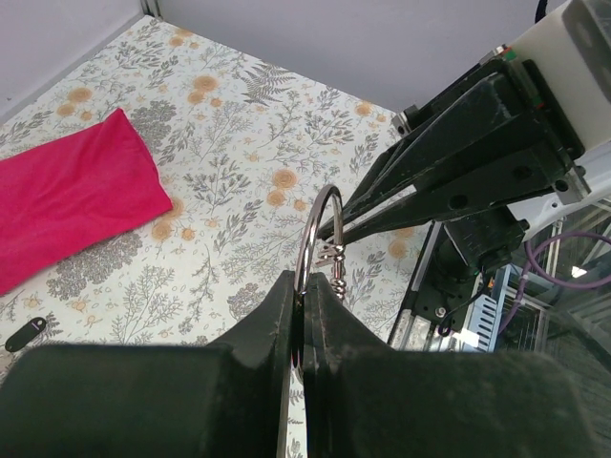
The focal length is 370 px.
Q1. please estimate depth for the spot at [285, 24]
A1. 717 millimetres

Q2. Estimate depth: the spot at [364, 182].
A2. 244 millimetres

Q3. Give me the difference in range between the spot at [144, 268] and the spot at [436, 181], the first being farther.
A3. 320 millimetres

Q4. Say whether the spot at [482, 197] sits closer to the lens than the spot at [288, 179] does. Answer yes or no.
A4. yes

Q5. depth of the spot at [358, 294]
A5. 520 millimetres

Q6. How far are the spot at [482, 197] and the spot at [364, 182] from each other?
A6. 82 millimetres

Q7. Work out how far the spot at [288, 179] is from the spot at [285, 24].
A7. 339 millimetres

